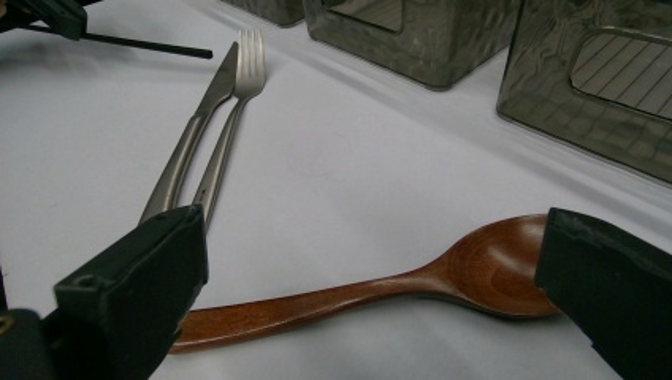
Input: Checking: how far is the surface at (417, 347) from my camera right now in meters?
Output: 0.129
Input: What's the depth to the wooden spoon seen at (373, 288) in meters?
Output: 0.140
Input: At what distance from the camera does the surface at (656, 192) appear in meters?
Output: 0.157
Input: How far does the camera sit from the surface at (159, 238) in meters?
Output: 0.067
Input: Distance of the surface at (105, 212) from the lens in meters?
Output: 0.198
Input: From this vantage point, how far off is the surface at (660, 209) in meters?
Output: 0.151
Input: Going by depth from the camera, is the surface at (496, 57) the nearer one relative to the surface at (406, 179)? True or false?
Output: False.
